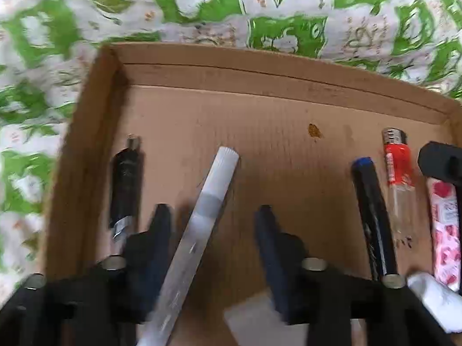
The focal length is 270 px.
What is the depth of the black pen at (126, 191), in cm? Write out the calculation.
Actual size ~ 1.8 cm
Edges: (109, 191), (141, 192)
Apparent size = sqrt((141 - 109)**2 + (192 - 191)**2) = 32 px
Depth = focal length * actual size / apparent size = 270 * 1.8 / 32 = 15.2 cm
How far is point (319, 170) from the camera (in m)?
0.17
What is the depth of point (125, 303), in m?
0.06
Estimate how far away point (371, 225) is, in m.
0.14
